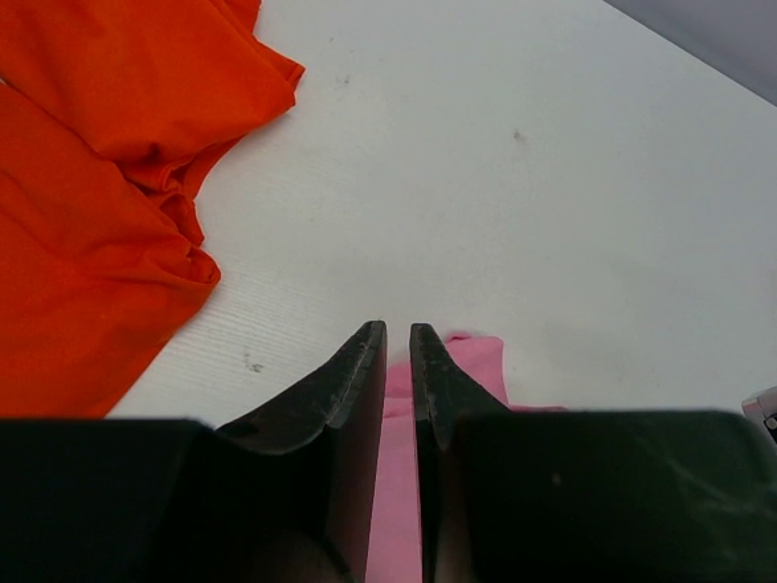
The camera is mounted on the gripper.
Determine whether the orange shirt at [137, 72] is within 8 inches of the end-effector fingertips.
Nope.
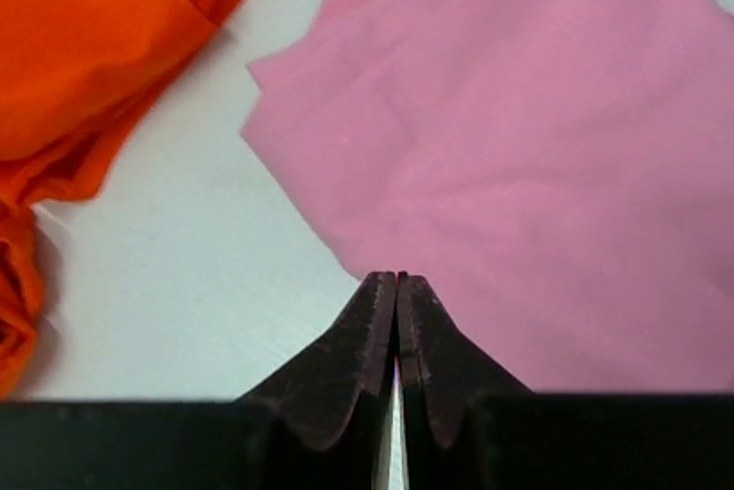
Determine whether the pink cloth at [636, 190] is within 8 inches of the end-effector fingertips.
Yep.
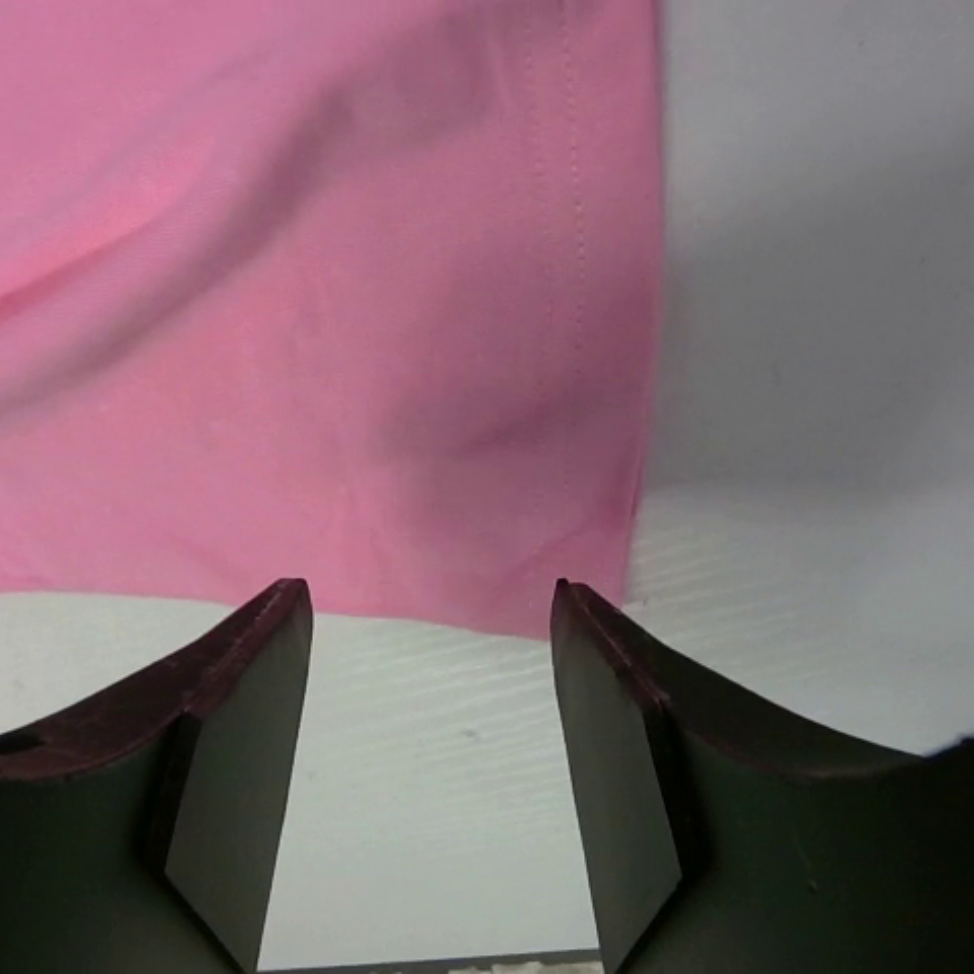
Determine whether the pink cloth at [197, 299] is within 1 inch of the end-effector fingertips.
Nope.
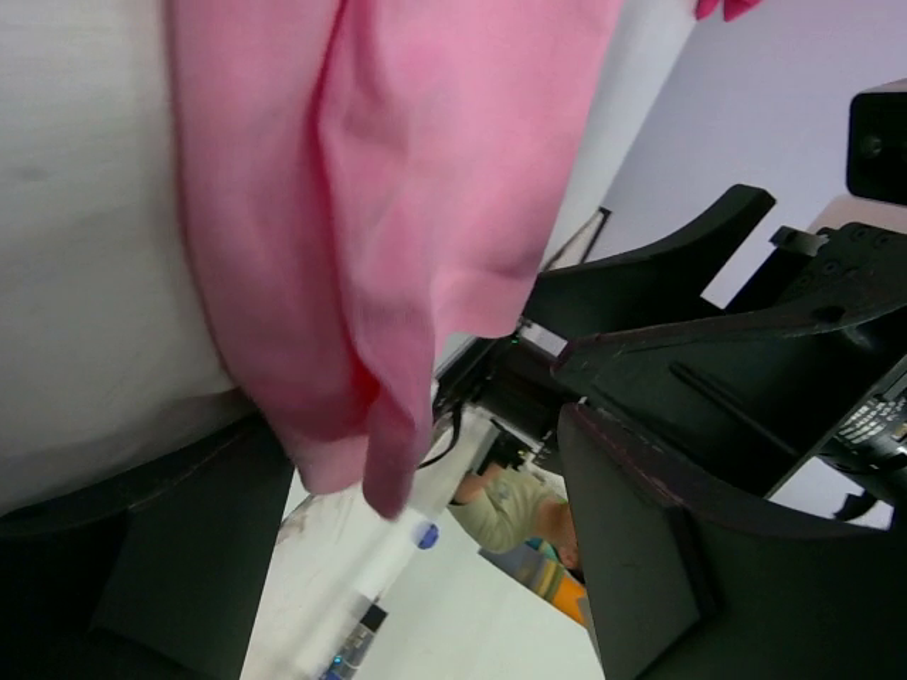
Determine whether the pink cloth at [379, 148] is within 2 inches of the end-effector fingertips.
Nope.
